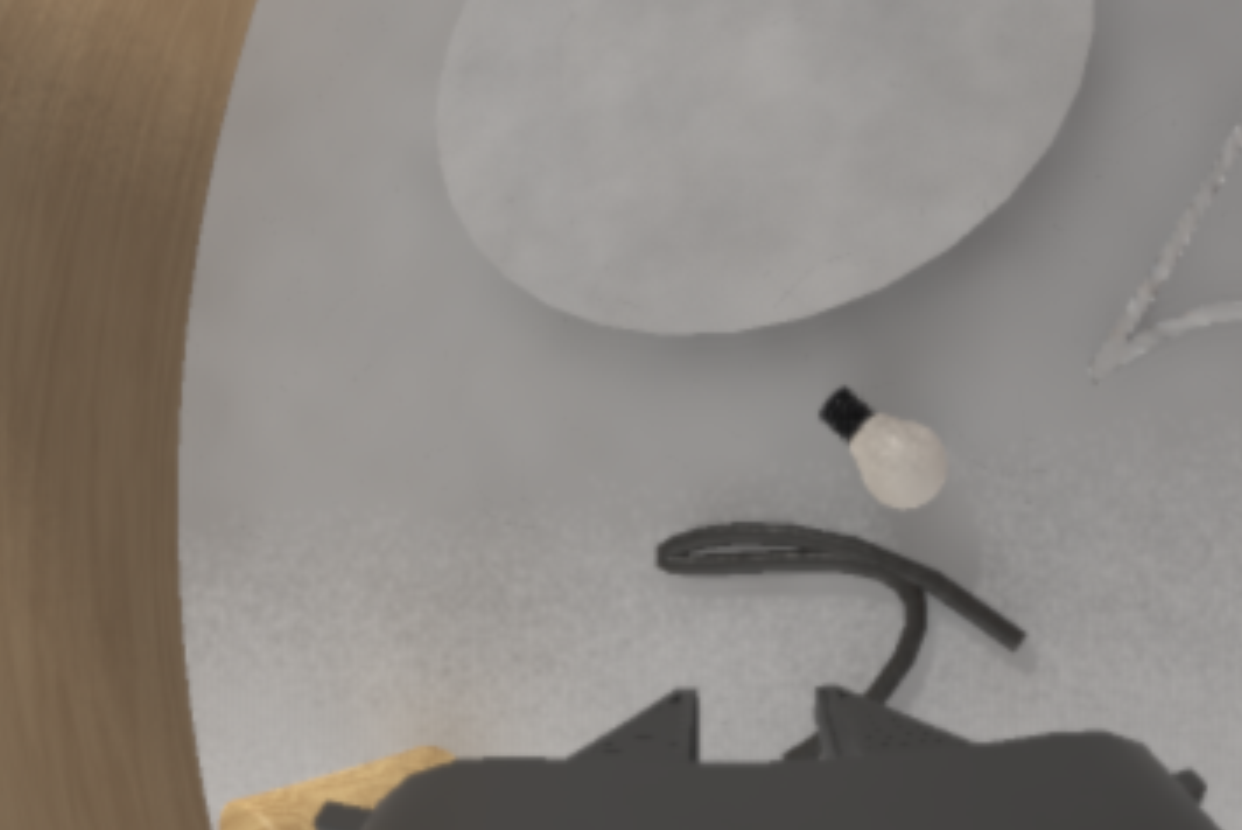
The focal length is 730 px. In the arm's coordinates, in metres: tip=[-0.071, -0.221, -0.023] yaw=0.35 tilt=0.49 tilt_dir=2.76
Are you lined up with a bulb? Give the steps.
Bulb: pixel (886, 450)
Spot straight below the gripper: (834, 638)
Offset right in the picture ~ 0.017 m
Offset up in the picture ~ 0.050 m
Picture right, in the arm's axes = (cos(yaw), sin(yaw)) = (cos(0.35), sin(0.35)) = (0.939, 0.343)
Picture up, in the arm's axes = (-sin(yaw), cos(yaw)) = (-0.343, 0.939)
Move = offset right * picture right + offset up * picture up = 0.017 * (0.939, 0.343) + 0.050 * (-0.343, 0.939) = (-0.001, 0.053) m
New position = tip + move = (-0.071, -0.221) + (-0.001, 0.053) = (-0.072, -0.168) m
Distance to move = sqrt((-0.001)**2 + 0.053**2) = 0.053 m
Lined up (within 0.02 m)? 0.053 >= 0.02, so no
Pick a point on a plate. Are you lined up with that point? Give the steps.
Plate: pixel (764, 57)
Spot straight below the gripper: (834, 638)
Offset right in the picture ~ -0.016 m
Offset up in the picture ~ 0.183 m
Picture right, in the arm's axes = (cos(yaw), sin(yaw)) = (cos(0.35), sin(0.35)) = (0.939, 0.343)
Picture up, in the arm's axes = (-sin(yaw), cos(yaw)) = (-0.343, 0.939)
Move = offset right * picture right + offset up * picture up = -0.016 * (0.939, 0.343) + 0.183 * (-0.343, 0.939) = (-0.078, 0.166) m
New position = tip + move = (-0.071, -0.221) + (-0.078, 0.166) = (-0.149, -0.055) m
Distance to move = sqrt((-0.078)**2 + 0.166**2) = 0.183 m
Lined up (within 0.02 m)? 0.183 >= 0.02, so no
